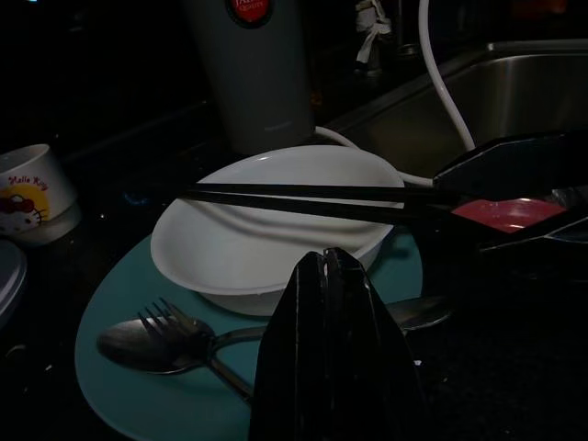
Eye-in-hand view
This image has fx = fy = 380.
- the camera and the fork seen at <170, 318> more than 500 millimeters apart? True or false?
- False.
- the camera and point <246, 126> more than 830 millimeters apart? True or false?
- False.
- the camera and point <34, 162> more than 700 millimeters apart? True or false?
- False.
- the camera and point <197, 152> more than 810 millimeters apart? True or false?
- False.
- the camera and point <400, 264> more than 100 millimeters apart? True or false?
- True.
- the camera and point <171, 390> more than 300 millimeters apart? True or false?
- False.
